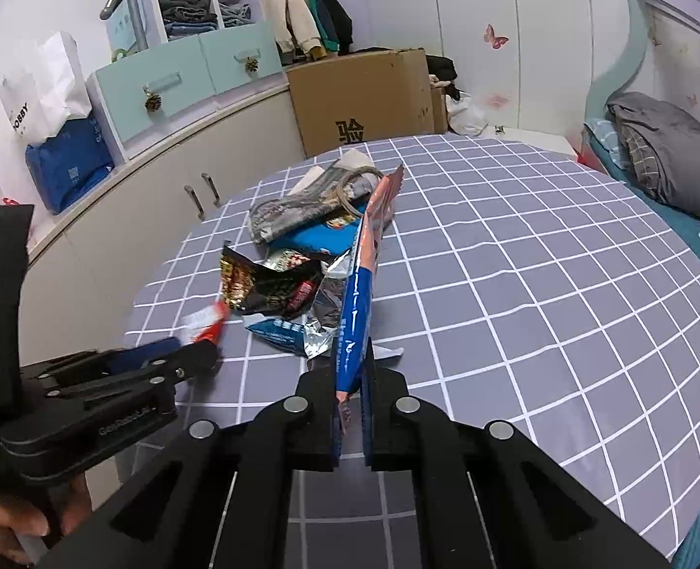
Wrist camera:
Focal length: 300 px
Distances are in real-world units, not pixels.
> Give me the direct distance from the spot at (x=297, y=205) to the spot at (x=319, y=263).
7.1 centimeters.
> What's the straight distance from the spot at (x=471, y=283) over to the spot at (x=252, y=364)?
15.6 centimeters.
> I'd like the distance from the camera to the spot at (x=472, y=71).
116.1 centimeters.
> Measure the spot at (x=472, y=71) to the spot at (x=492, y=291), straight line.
154.9 centimeters.
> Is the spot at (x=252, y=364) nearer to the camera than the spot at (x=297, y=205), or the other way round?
The spot at (x=252, y=364).
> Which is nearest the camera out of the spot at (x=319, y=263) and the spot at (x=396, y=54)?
The spot at (x=319, y=263).
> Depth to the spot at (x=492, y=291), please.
18.7 centimeters.
